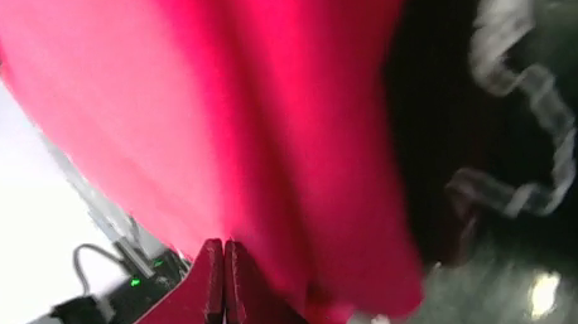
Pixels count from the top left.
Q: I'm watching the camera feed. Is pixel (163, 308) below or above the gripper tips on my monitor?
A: below
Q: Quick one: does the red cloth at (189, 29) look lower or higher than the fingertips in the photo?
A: higher
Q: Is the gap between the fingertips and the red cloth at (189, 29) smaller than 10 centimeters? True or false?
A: true
